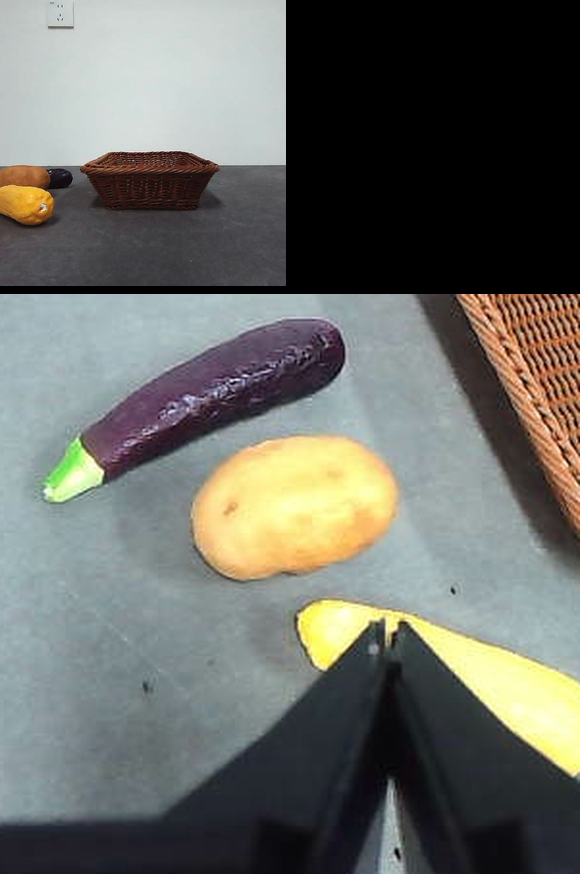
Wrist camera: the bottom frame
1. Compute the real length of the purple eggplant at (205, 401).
Roughly 15.8 centimeters at its longest.
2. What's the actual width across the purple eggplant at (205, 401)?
Somewhere near 3.7 centimeters.
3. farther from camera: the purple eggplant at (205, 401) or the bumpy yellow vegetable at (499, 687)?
It's the purple eggplant.
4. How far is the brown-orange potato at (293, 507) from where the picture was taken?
About 37.9 centimeters from the camera.
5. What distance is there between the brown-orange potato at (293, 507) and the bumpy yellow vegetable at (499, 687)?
roughly 11.5 centimeters
